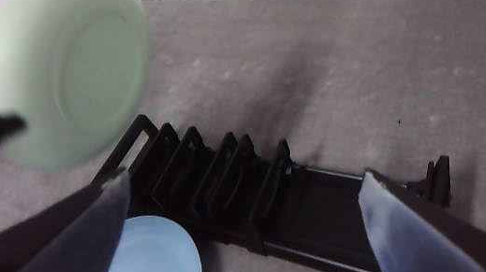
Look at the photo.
For alignment with the green plate at (66, 62), is a left correction of the hand required? (Y/N) Y
In its own camera frame, must the tool tip rise or drop to point straight at the rack at (313, 214)? Down
How far is the rack at (313, 214) from where the picture was taken? 48.9 centimetres
What lateral and vertical jog brings the TCP onto the line toward the blue plate at (150, 271)? Left: 11.5 centimetres and down: 31.1 centimetres
